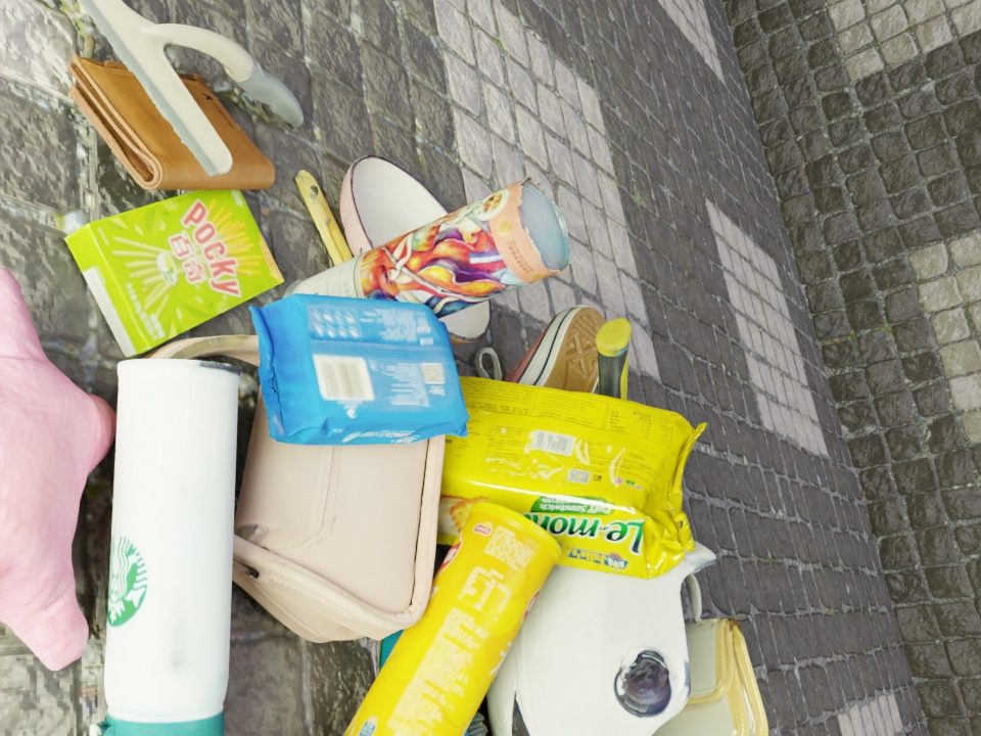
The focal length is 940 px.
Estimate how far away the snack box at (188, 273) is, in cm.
63.5
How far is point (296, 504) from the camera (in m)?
0.577
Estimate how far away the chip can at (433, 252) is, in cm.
68.6
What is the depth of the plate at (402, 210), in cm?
84.0
